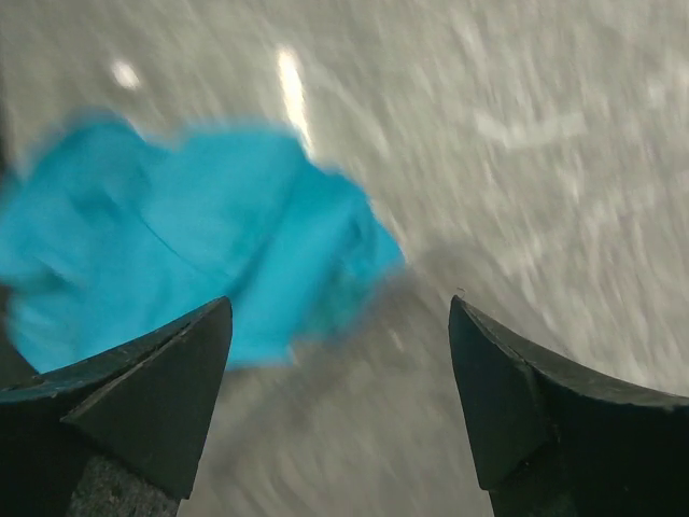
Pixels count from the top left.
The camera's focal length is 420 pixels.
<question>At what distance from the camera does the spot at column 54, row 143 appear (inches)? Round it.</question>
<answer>13 inches</answer>
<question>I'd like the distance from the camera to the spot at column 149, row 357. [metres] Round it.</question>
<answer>0.09 metres</answer>
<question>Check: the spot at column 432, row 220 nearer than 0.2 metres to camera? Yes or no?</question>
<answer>no</answer>
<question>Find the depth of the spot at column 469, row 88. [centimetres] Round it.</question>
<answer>42 centimetres</answer>
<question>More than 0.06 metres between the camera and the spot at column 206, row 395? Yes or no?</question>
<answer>yes</answer>
